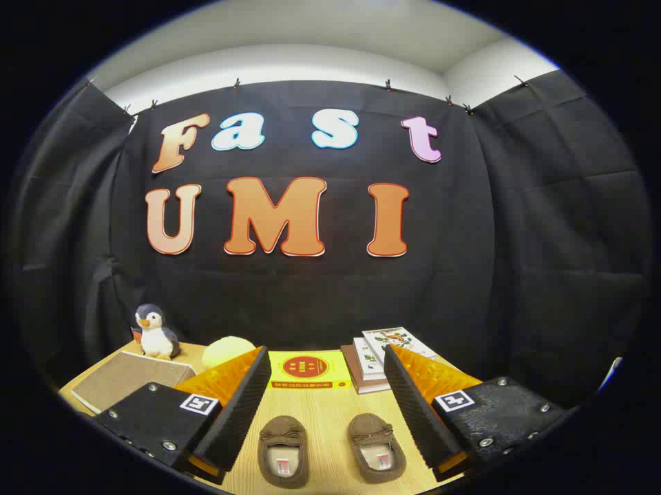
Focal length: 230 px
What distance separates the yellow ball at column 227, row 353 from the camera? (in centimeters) About 48.2 cm
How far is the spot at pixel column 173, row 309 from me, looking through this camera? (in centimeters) About 74.5 cm
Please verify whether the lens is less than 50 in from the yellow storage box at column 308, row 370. Yes
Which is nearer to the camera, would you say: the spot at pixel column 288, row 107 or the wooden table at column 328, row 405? The wooden table at column 328, row 405
